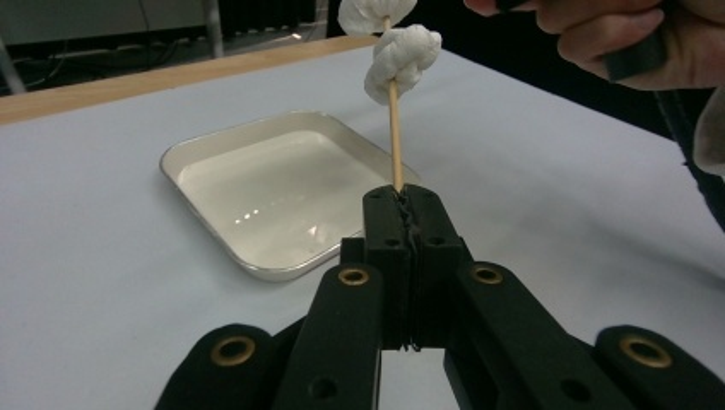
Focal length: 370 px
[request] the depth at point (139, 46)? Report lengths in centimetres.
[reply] approx. 183.7 centimetres
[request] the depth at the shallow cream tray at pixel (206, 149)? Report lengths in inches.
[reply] approx. 11.4 inches
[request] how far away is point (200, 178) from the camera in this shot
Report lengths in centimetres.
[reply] approx. 27.6 centimetres
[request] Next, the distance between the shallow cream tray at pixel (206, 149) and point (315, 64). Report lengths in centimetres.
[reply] approx. 23.9 centimetres
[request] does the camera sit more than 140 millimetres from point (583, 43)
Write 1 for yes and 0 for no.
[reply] 1
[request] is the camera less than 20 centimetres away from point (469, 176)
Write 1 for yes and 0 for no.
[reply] 0
